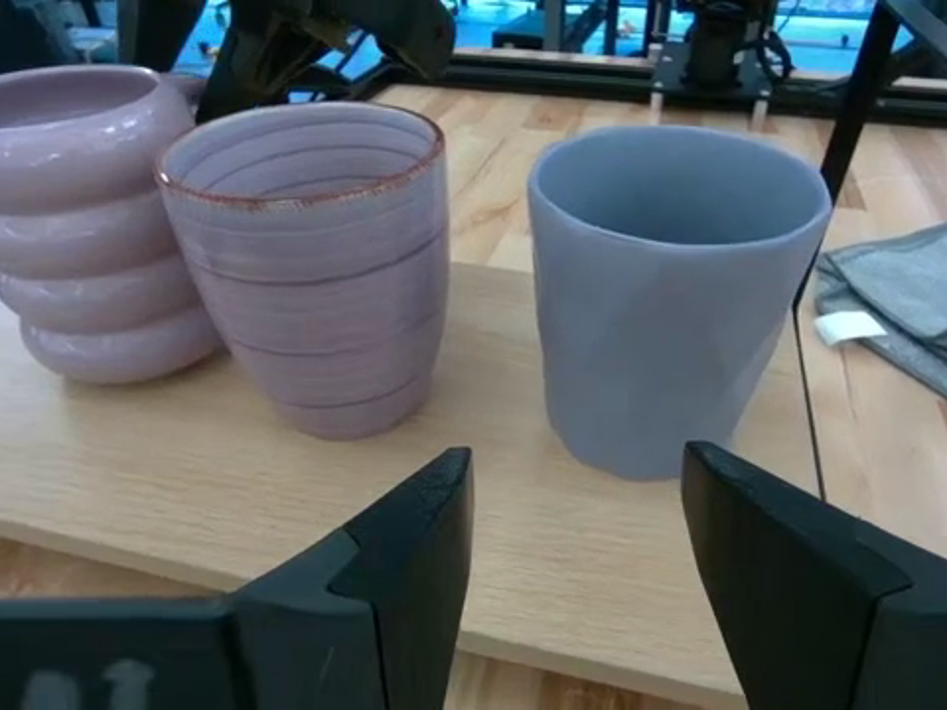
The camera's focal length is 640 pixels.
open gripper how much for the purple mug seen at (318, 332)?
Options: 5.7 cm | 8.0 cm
8.0 cm
